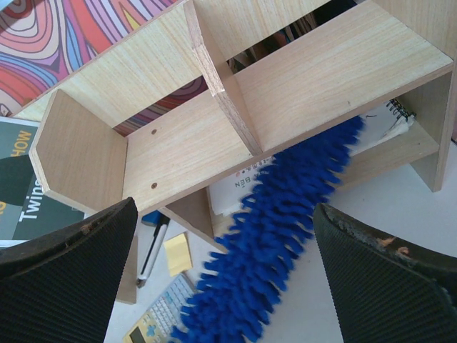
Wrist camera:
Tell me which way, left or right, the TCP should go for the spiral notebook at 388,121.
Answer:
right
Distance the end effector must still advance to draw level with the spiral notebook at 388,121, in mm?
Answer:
201 millimeters
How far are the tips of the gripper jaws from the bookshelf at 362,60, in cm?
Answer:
23.7 centimeters
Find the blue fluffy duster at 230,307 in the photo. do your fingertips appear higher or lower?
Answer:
higher
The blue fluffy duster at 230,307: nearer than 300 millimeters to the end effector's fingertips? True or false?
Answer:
true
